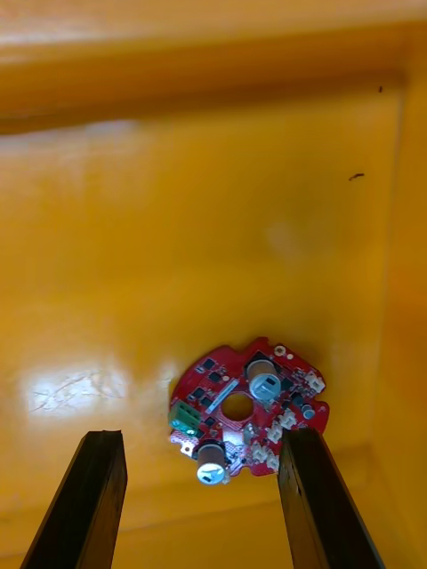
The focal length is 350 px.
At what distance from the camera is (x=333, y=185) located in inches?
6.49

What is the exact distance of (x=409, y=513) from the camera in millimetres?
206

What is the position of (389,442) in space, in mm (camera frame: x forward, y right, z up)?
(215, 115, -104)

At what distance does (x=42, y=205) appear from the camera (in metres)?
0.153

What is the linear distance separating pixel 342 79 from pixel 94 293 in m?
0.148

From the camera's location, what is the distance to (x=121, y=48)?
13.2cm

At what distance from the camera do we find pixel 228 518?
24.1cm

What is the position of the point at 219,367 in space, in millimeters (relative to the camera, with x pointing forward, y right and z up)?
(191, 8, -50)

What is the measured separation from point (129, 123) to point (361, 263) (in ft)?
0.435

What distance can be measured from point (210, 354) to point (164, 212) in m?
0.080

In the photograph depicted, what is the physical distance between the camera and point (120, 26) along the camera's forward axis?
0.129 metres

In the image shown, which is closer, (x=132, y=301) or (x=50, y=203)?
(x=50, y=203)

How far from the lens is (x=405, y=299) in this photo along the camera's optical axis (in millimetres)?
180

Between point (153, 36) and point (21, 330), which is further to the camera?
point (21, 330)

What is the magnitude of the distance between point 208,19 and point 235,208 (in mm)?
75

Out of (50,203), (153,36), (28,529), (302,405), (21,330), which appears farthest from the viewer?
(28,529)

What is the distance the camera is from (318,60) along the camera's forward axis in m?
0.143
